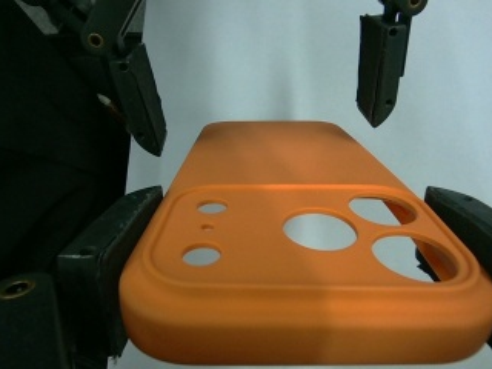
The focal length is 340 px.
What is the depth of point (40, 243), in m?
0.26
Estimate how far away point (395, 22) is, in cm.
12.7
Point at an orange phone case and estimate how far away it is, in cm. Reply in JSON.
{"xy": [277, 303], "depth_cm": 5.6}
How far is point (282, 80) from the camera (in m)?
0.26
